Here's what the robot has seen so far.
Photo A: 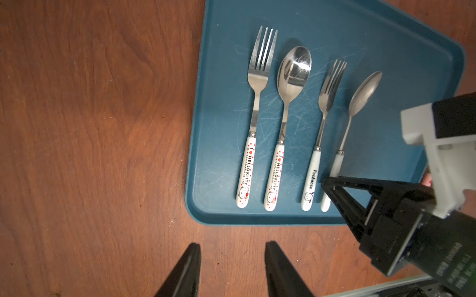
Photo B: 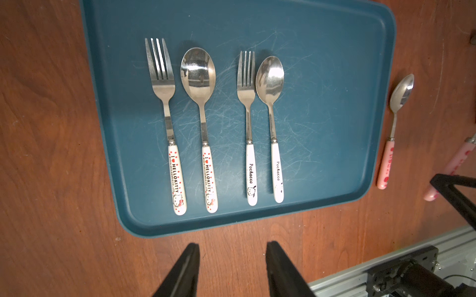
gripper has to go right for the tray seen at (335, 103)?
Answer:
yes
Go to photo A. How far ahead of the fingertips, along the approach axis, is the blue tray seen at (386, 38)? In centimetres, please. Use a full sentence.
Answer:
Moving straight along its axis, the tool tip reaches the level of the blue tray seen at (386, 38) after 18.2 cm.
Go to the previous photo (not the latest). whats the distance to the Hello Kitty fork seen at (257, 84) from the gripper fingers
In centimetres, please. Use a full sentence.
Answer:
The Hello Kitty fork seen at (257, 84) sits 14.3 cm from the gripper's fingertips.
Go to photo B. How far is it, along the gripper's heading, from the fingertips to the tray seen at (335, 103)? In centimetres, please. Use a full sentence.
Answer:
Ignoring sideways offset, the tray seen at (335, 103) is ahead of the fingertips along the approach axis by 18.3 cm.
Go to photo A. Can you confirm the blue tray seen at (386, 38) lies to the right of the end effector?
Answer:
yes
